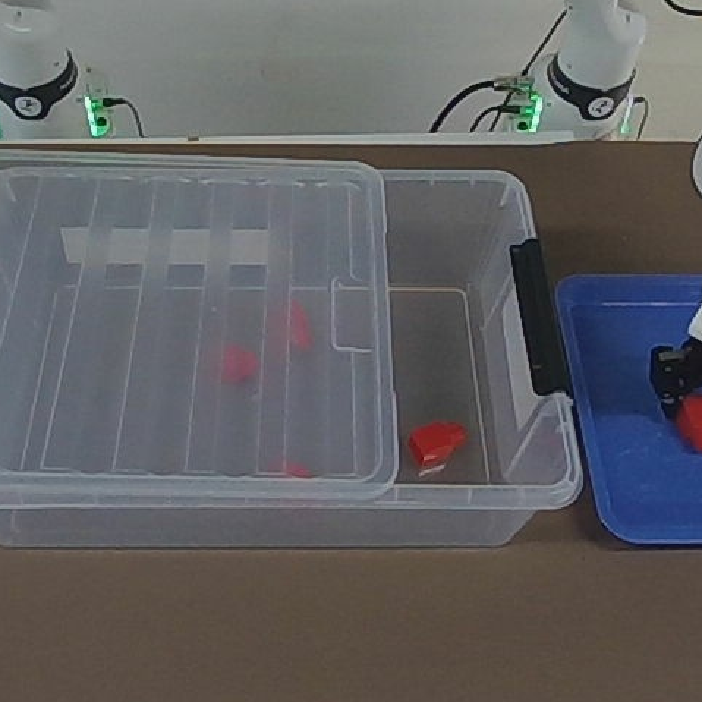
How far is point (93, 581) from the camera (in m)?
0.887
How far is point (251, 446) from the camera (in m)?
0.779
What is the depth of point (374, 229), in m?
0.930
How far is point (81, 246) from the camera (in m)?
0.909
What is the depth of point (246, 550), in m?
0.908
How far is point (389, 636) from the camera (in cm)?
86.2
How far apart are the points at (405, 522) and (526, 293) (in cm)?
26.4
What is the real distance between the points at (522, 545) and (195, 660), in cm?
34.4
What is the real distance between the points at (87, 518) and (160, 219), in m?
0.316
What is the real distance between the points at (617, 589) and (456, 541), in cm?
16.3
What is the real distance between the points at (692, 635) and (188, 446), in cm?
51.8
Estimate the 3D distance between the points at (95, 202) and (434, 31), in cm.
113.2
